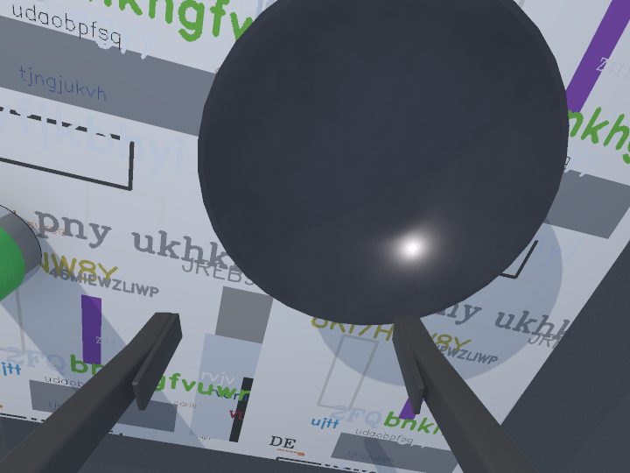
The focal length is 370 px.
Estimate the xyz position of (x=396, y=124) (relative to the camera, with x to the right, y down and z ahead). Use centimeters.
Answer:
(4.9, -6.7, 22.1)

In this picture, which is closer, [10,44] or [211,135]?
[211,135]

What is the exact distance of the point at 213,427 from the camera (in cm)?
34.4

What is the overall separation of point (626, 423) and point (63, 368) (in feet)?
7.615

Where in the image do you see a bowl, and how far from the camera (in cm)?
(382, 151), 22.8 cm

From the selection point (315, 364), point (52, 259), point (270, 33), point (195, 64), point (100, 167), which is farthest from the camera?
point (315, 364)

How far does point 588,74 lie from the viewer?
213mm

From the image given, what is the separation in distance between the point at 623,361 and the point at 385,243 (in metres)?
1.891

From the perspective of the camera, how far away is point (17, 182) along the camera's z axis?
0.240 meters

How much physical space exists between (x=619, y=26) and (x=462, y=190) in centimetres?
12.0

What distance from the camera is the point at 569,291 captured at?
10.96 inches

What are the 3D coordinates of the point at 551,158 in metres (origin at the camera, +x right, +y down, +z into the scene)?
(0.115, -0.038, 0.177)

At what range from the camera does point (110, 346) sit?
300mm

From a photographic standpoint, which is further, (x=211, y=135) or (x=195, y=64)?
(x=195, y=64)

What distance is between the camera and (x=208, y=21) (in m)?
0.201

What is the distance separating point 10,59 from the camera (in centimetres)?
20.8

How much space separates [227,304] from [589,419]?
2.117 meters

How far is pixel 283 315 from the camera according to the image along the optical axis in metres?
0.288
